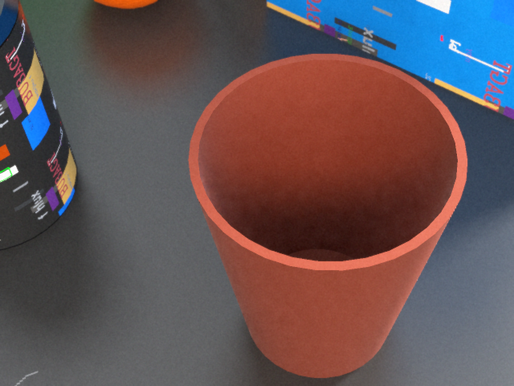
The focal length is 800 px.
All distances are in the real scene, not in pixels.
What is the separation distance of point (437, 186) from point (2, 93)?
0.161 m

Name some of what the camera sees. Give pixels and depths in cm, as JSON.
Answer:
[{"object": "cup", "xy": [325, 199], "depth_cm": 32.6}]

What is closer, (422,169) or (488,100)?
(422,169)

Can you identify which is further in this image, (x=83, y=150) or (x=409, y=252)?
(x=83, y=150)

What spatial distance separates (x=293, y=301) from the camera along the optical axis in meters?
0.251

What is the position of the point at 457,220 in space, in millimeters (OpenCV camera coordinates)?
(90, 12, 360)

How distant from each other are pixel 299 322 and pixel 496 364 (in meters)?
0.100

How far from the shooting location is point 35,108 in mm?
318

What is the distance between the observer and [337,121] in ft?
0.967

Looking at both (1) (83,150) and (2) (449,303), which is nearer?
(2) (449,303)

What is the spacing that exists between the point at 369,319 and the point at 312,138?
0.241ft

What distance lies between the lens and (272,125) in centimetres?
29.2

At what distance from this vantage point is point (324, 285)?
9.26 inches

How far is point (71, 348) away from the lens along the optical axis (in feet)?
1.082

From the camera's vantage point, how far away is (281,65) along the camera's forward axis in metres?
0.274

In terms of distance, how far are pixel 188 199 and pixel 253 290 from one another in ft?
0.393

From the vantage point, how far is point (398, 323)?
33.1cm

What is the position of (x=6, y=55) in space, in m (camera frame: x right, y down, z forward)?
(-0.091, -0.050, 0.289)
